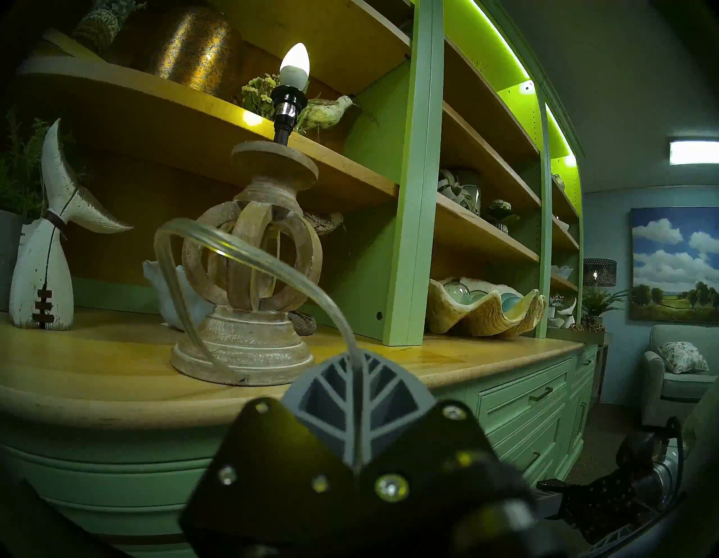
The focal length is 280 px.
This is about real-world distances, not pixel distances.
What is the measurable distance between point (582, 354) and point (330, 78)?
1523mm

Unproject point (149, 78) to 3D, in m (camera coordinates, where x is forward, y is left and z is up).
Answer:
(0.268, 0.260, 0.252)

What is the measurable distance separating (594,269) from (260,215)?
3.423m

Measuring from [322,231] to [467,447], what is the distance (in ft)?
1.713

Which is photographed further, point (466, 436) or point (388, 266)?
point (388, 266)

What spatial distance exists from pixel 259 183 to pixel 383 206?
362 mm

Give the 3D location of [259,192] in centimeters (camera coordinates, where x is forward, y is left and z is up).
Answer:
(26.1, 9.8, 8.6)

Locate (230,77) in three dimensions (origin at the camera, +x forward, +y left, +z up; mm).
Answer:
(444, 238, 375)

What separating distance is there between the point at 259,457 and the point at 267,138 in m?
0.417

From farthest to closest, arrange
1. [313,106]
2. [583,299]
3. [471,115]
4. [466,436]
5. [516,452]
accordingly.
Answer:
[583,299] > [471,115] > [516,452] > [313,106] > [466,436]

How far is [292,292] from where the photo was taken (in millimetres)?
257

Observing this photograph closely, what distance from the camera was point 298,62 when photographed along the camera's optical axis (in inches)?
11.64

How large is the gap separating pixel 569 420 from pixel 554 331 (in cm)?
43.2

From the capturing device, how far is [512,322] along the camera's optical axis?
745 millimetres

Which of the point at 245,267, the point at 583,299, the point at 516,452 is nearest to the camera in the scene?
the point at 245,267

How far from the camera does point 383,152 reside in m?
0.606

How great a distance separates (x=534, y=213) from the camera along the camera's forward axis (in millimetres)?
1164

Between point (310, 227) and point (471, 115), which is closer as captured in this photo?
point (310, 227)

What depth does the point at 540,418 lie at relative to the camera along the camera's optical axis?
741mm

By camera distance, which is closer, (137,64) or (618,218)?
(137,64)

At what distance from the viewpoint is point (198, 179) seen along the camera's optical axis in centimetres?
54.7

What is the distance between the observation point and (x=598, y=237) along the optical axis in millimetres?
2721

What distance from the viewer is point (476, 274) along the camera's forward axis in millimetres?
1270
